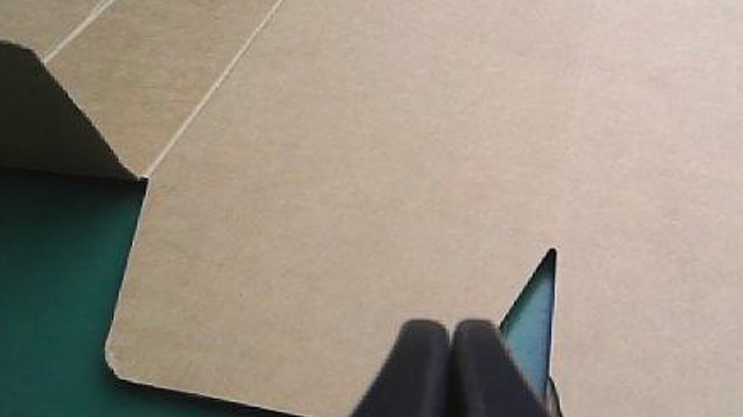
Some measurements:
the lid at 458,97 side-to-side offset from the gripper axis: right: 0.8 centimeters
forward gap from the gripper tips along the gripper's axis to the lid at 458,97: 31.4 centimeters
